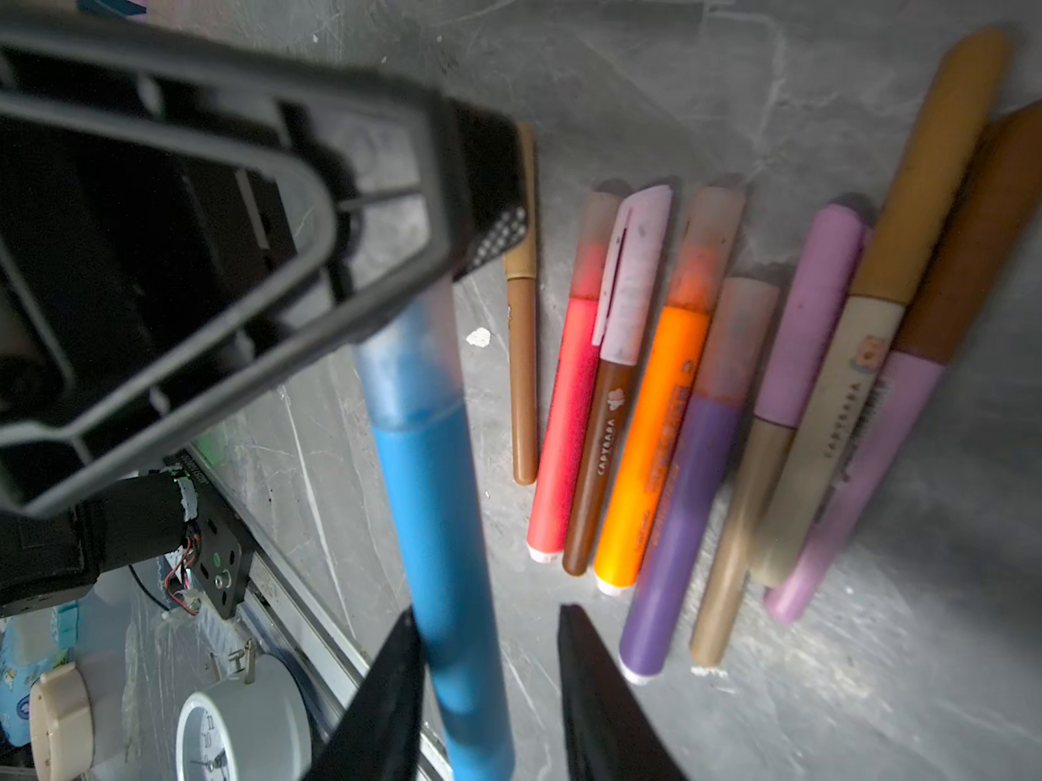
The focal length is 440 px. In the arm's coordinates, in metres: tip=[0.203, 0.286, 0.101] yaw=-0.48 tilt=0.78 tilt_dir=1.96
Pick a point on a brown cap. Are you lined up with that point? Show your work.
Brown cap: pixel (961, 95)
Going straight down, the gripper lands at: (483, 626)
Gap right in the image ≈ 0.085 m
Gap up in the image ≈ 0.112 m
Image right, in the arm's axes = (cos(yaw), sin(yaw)) = (cos(-0.48), sin(-0.48)) = (0.887, -0.462)
Image up, in the arm's axes = (-sin(yaw), cos(yaw)) = (0.462, 0.887)
Move = gap right × image right + gap up × image up = 0.085 × (0.887, -0.462) + 0.112 × (0.462, 0.887) = (0.127, 0.060) m
New position = tip + move = (0.203, 0.286) + (0.127, 0.060) = (0.330, 0.346) m
Distance to move = √(0.127² + 0.060²) = 0.140 m
Lined up (within 0.02 m)? 0.140 ≥ 0.02, so no
